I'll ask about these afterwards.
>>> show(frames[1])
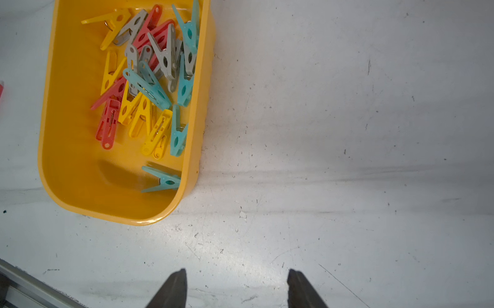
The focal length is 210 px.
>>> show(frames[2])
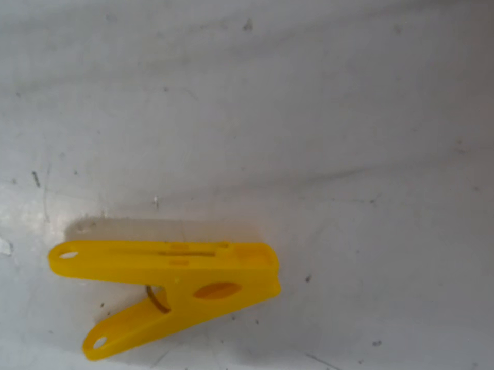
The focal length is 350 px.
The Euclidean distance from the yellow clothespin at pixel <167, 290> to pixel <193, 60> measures 2.0 inches.
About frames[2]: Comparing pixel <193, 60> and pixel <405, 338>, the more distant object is pixel <405, 338>.
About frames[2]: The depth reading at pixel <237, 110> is 3.3 inches.
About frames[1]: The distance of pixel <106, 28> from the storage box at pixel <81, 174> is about 6.7 inches.
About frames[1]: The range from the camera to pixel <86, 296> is 10.3 inches.
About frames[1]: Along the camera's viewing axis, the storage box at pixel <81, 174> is 9.5 inches out.
